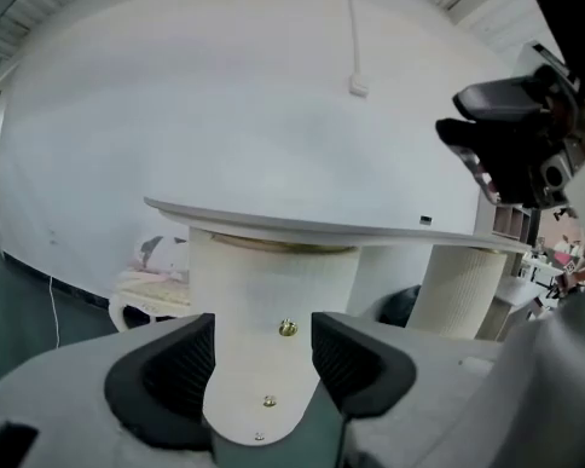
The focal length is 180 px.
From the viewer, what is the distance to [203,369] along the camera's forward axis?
8.8cm

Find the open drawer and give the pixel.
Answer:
(258, 308)

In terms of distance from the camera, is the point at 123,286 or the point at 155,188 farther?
the point at 155,188

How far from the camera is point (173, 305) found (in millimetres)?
541

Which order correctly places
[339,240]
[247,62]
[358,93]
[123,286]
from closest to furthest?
[339,240] < [123,286] < [247,62] < [358,93]

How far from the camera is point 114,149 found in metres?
0.603

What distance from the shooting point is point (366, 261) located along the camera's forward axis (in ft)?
2.913

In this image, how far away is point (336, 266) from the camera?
0.964 ft

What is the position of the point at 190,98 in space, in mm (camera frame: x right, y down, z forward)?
(-445, -621, 624)

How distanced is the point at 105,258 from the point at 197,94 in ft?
3.304

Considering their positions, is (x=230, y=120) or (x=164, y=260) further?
(x=230, y=120)

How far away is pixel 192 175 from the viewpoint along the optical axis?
702 millimetres

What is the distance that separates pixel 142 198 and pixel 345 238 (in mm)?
926

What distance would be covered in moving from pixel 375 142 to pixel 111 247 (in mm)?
1459

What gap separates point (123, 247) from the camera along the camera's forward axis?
71.3 cm

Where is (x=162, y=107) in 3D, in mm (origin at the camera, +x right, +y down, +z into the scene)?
(-589, -601, 608)

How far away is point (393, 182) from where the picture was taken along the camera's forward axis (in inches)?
32.77

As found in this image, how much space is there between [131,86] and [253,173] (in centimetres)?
83.1
